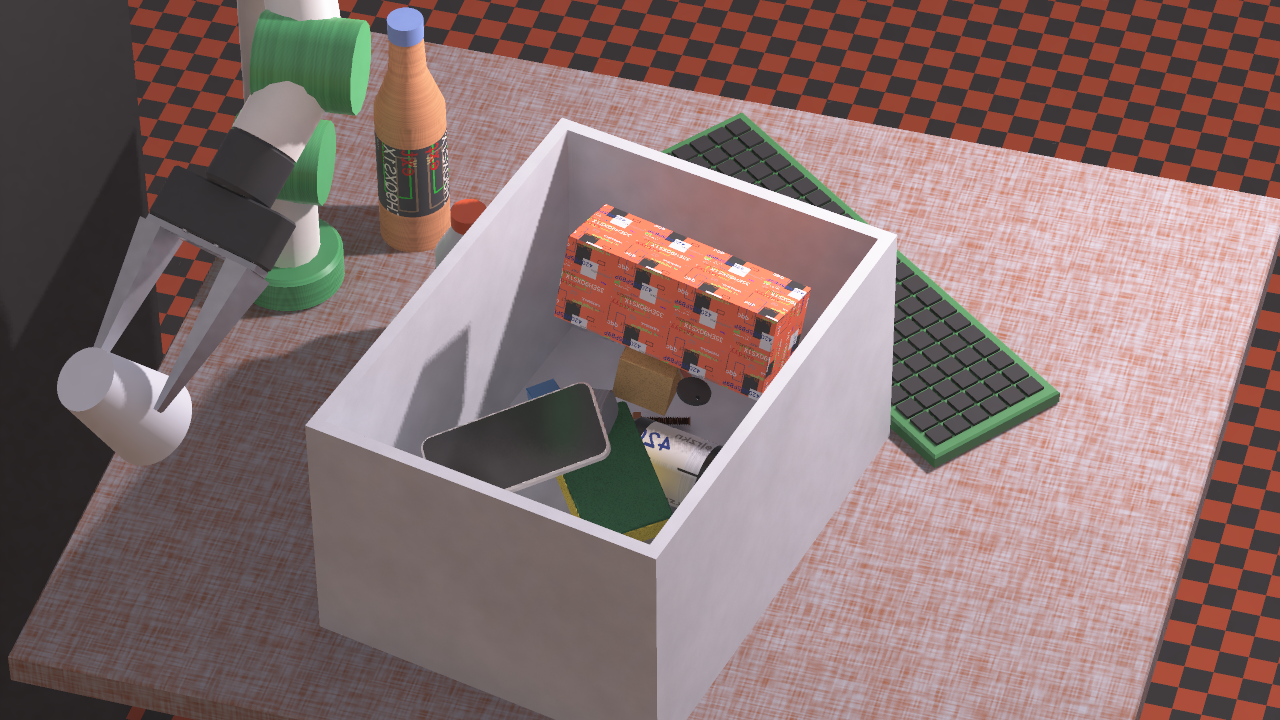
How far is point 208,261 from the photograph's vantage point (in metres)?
5.483

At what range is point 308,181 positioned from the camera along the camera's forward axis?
415.7cm

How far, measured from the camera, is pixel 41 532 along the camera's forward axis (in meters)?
4.639

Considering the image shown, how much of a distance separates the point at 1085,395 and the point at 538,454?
502 mm

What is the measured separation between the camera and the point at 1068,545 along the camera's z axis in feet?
13.283

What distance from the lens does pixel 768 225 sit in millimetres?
4037

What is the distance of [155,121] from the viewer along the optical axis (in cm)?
564.9

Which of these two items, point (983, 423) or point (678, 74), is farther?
point (678, 74)

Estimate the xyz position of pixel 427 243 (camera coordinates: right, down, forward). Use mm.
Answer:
(-179, -98, 4300)

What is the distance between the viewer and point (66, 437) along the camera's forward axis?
15.278 feet

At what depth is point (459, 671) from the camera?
393.9 centimetres

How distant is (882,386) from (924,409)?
74mm

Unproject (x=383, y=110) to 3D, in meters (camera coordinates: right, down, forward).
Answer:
(-0.212, -0.206, 4.212)

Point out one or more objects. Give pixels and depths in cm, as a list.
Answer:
- bottle (411,142): 421.9 cm
- key (692,389): 395.3 cm

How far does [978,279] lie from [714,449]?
0.351 meters

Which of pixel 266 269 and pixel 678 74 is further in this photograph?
pixel 678 74

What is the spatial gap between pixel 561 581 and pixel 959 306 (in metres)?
0.574

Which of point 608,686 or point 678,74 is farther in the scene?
point 678,74
